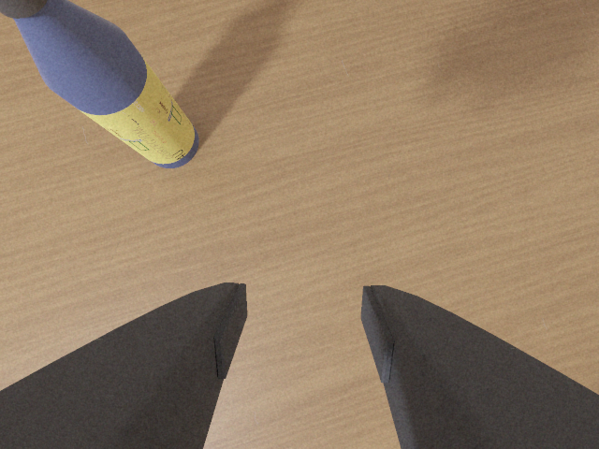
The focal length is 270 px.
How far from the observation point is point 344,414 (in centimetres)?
28.2

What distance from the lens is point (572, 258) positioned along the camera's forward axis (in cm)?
31.0

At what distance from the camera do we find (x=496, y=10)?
0.358m

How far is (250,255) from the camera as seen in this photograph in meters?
0.306

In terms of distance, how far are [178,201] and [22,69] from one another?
266mm

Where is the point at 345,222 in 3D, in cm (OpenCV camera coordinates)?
(5.4, -0.3, 31.3)

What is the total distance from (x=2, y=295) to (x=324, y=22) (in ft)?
1.638

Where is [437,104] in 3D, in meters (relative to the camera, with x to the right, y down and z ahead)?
(0.173, -0.150, 0.337)

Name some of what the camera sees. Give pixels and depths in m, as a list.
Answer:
- bottle [104, 78]: 0.183 m

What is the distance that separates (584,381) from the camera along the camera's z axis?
0.290 metres

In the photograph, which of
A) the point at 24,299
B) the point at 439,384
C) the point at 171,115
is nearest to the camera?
the point at 439,384

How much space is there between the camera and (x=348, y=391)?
28.6cm

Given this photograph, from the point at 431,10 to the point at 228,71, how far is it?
28.0 centimetres

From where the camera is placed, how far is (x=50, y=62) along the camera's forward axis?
168 mm

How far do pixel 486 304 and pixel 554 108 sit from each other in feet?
0.859

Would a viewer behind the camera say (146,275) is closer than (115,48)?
No

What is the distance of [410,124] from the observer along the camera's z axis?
332 mm

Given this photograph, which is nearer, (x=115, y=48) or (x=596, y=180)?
(x=115, y=48)
